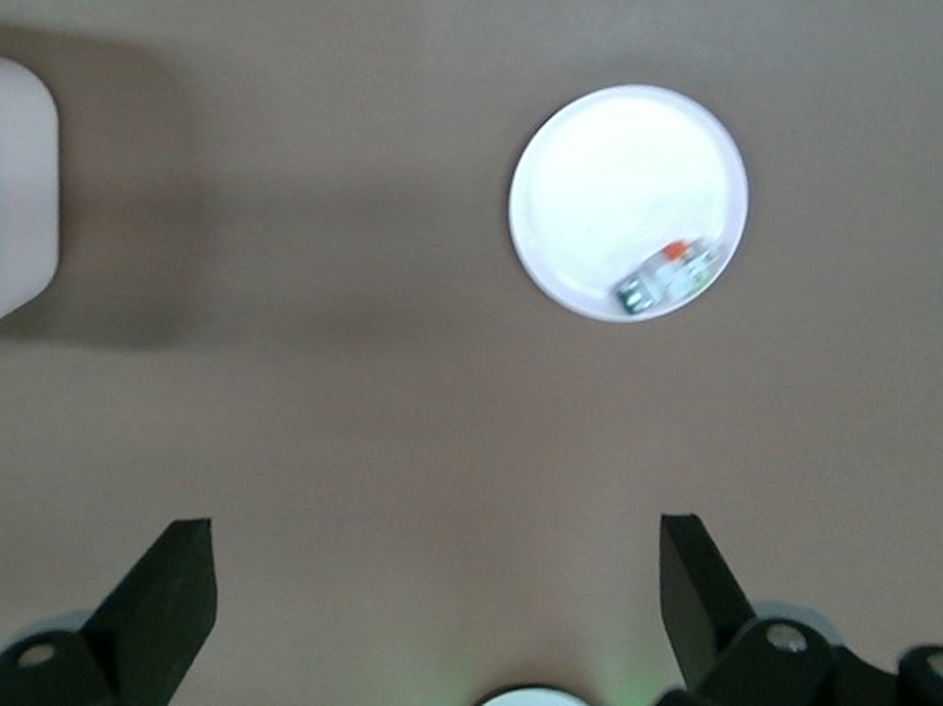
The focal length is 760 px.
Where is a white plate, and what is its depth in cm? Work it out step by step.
Pixel: (632, 173)
Endpoints: (542, 289), (713, 118)
Apparent size = √((713 − 542)² + (289 − 118)²) = 242 px
True size ≈ 18.8 cm
Distance = focal length × true size ÷ apparent size = 760 × 18.8 ÷ 242 = 59.0 cm
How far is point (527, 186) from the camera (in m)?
0.60
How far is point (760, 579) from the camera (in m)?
0.68
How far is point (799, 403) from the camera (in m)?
0.64
